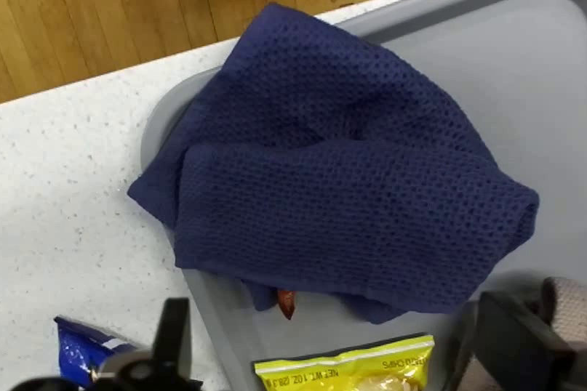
(1) Would a 13 cm slot accommodate the navy cloth at pixel (324,184) widthwise? Return a boolean.
Solution: False
(2) From the camera, how far is the grey tray?
Solution: The range from the camera to the grey tray is 32.4 cm.
(3) How do the navy cloth at pixel (324,184) and the yellow chip bag compare, which is closer to the camera?
Solution: Of the navy cloth at pixel (324,184) and the yellow chip bag, nearest the camera position is the navy cloth.
